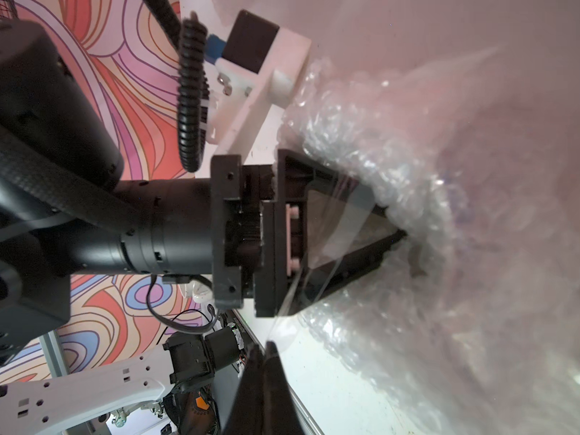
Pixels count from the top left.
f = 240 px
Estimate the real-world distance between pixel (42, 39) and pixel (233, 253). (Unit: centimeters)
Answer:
10.9 centimeters
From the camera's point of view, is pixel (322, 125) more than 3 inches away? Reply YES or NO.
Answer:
YES
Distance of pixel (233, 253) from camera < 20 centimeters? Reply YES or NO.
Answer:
YES
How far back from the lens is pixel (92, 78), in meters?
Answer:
0.470 meters
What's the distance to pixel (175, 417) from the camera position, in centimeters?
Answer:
69.8 centimeters
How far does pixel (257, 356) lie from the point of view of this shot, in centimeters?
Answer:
8.5 centimeters
